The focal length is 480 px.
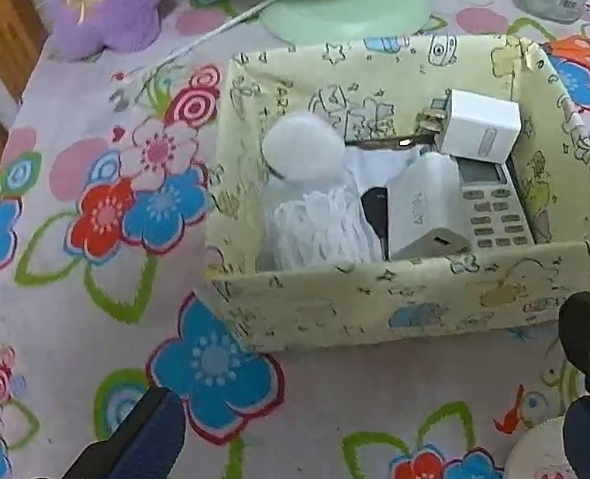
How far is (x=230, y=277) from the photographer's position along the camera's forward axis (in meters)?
0.20

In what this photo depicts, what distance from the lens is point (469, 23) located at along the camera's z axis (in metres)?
0.42

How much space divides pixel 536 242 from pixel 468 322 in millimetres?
80

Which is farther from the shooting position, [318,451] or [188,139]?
[188,139]

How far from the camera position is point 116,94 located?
41.5cm

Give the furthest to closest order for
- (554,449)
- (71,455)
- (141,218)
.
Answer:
(141,218) > (71,455) > (554,449)

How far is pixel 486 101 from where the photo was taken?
275mm

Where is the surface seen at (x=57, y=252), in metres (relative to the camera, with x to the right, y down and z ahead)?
(-0.185, 0.008, 0.337)

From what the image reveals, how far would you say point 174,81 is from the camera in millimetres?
417

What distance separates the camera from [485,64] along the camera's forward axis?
0.888ft

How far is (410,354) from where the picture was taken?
0.880 feet

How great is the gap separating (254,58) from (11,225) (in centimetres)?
25.3

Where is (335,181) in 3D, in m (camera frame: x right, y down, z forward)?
(0.027, -0.040, 0.325)

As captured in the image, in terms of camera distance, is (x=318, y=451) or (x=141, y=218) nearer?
(x=318, y=451)

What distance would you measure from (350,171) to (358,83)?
6.8 cm

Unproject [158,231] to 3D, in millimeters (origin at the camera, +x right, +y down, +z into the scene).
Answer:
(-99, -6, 334)

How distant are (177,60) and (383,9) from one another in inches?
7.97

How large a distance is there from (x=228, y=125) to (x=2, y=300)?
0.769ft

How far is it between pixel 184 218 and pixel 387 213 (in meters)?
0.14

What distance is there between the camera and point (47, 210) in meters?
0.36

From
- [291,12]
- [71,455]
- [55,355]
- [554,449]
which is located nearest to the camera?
[554,449]

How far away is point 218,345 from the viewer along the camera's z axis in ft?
0.94
